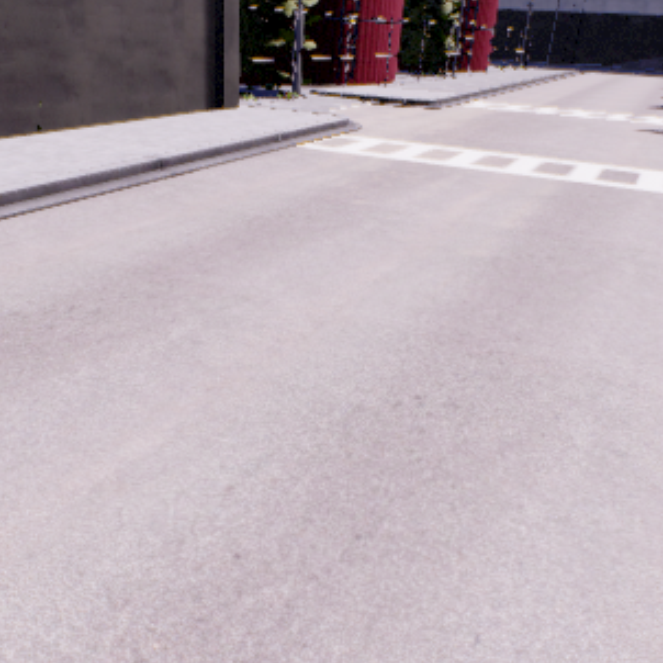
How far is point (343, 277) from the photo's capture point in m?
8.70

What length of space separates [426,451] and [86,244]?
610 centimetres

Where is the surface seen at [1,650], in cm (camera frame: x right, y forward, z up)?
(-158, 316, -153)

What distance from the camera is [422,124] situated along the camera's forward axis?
79.2 feet

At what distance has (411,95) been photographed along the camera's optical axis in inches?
1233

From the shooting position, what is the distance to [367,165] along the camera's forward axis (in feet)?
53.0

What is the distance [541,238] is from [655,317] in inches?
128

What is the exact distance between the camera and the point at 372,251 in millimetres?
9841

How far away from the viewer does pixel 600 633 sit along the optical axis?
359 centimetres

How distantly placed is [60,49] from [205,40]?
5884 mm

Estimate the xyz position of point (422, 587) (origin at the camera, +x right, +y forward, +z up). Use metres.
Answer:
(0.50, 3.80, -1.42)

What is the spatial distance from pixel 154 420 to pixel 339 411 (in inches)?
56.8

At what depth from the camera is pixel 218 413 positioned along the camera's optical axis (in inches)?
213

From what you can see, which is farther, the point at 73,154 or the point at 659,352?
the point at 73,154

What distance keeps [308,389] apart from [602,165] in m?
14.6

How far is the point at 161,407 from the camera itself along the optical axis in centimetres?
543

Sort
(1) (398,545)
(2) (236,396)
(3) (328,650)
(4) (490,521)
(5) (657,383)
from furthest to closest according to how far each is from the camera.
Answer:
(5) (657,383) > (2) (236,396) > (4) (490,521) > (1) (398,545) > (3) (328,650)

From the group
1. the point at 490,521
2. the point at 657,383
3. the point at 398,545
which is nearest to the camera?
the point at 398,545

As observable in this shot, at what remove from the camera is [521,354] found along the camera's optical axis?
6.88 meters

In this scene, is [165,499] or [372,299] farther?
[372,299]

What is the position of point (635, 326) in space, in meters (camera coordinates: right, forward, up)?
(3.26, 7.81, 0.02)

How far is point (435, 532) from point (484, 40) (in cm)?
5832

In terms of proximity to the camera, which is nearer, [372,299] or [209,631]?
[209,631]
